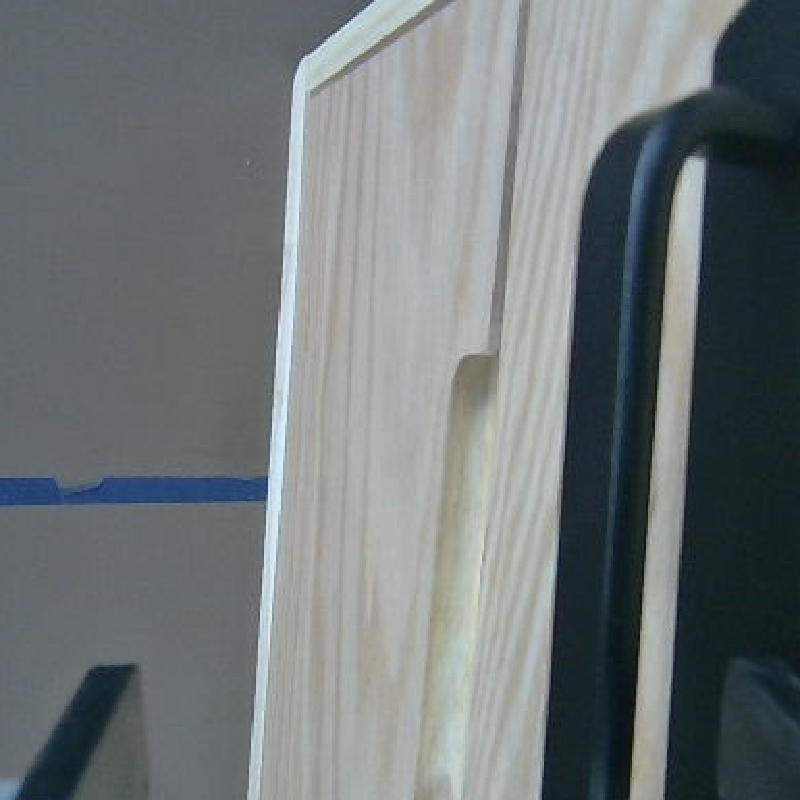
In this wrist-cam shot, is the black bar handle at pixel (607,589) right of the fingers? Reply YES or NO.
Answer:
YES
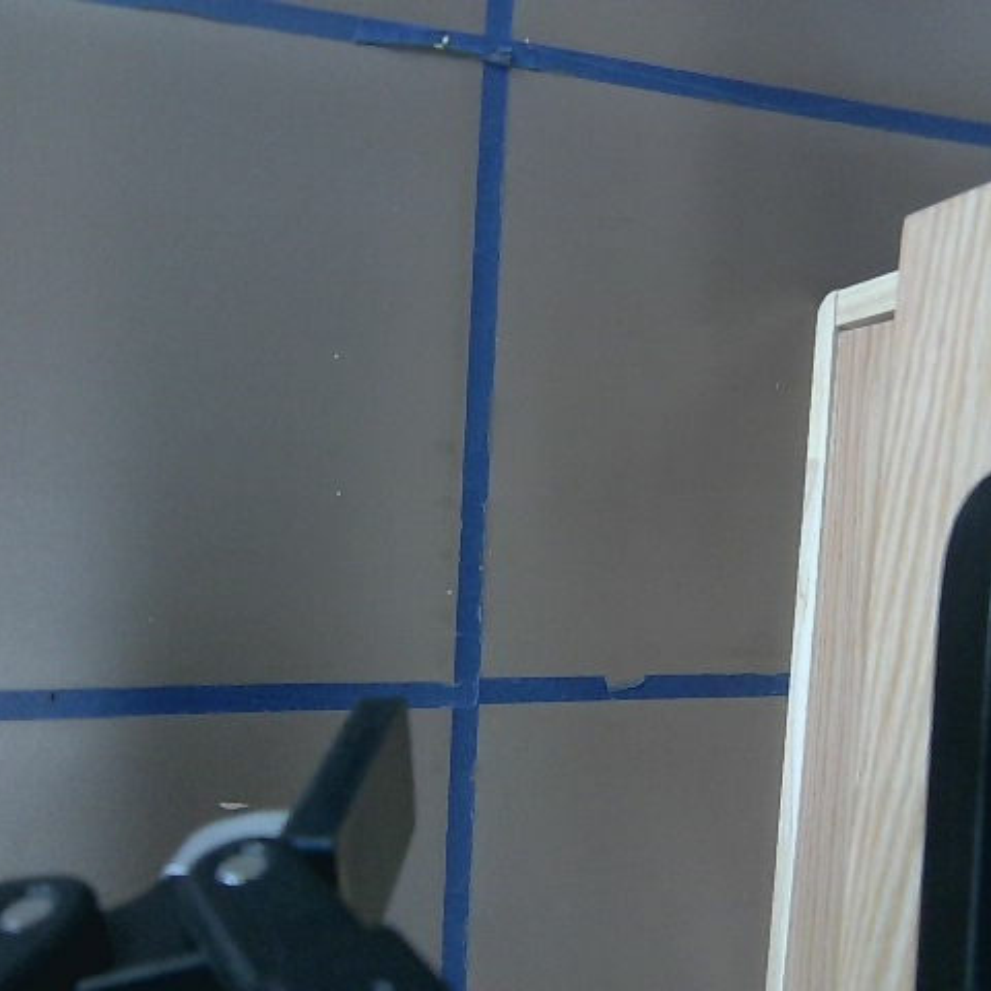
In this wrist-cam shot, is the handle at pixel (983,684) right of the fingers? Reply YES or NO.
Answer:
YES
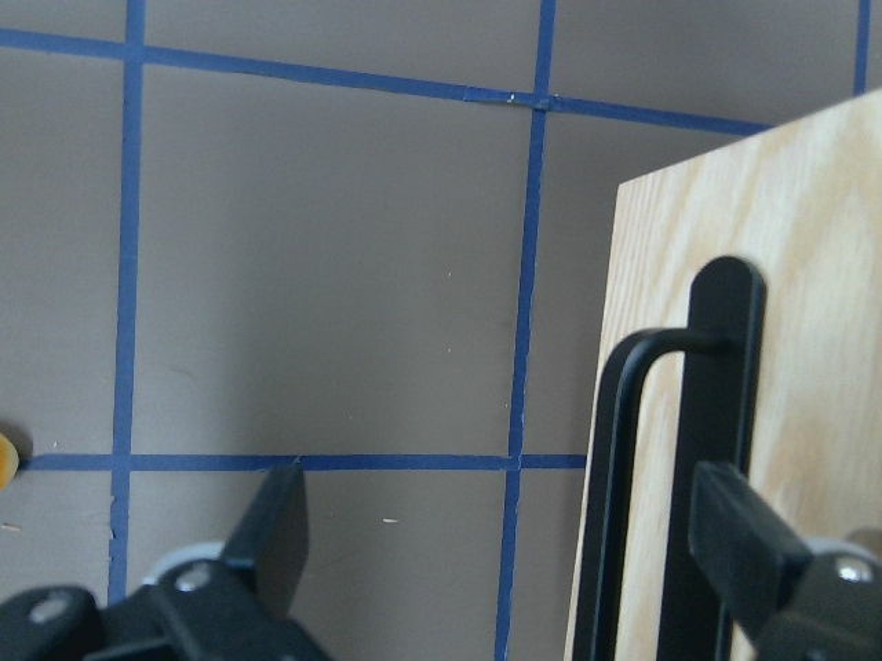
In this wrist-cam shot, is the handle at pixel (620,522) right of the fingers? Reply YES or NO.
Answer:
YES
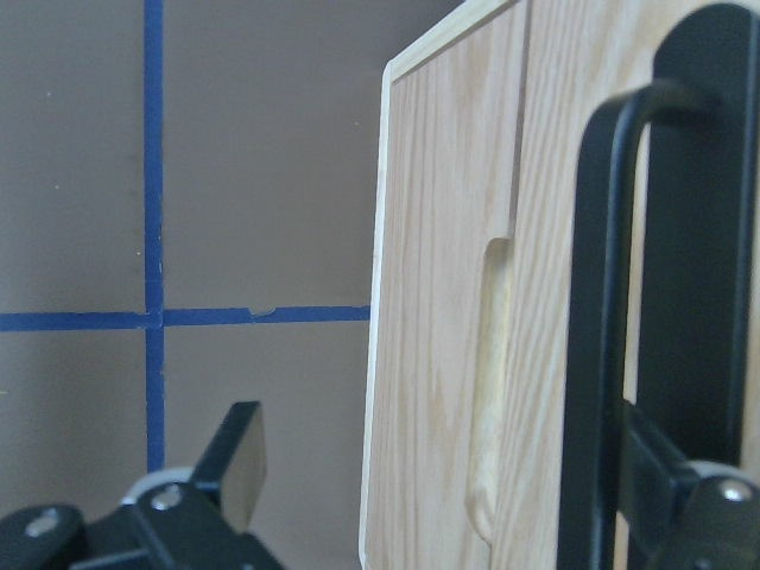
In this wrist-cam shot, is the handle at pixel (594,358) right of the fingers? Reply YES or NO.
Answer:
YES
